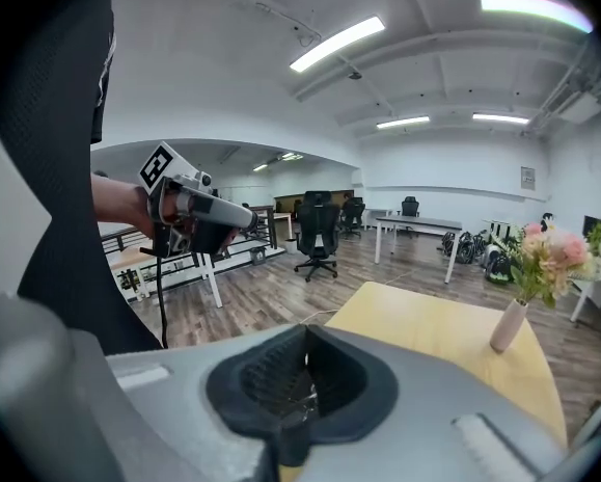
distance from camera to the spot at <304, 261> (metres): 2.78
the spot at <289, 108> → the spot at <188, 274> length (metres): 3.83
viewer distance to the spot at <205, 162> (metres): 4.73
